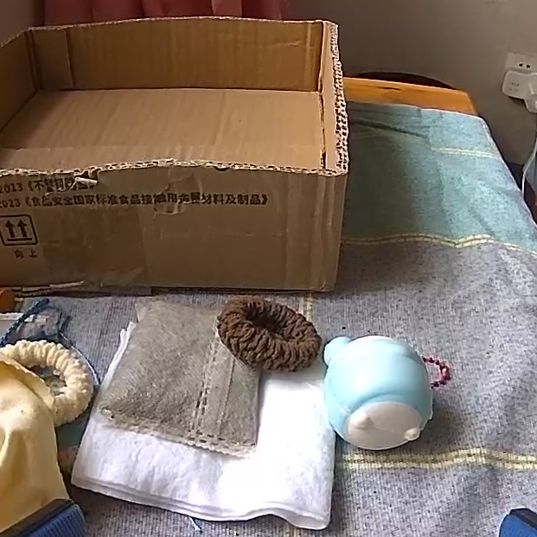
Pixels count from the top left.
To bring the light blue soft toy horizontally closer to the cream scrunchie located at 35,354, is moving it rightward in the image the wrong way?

yes

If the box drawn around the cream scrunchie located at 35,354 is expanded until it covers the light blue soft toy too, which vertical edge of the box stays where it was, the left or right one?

left

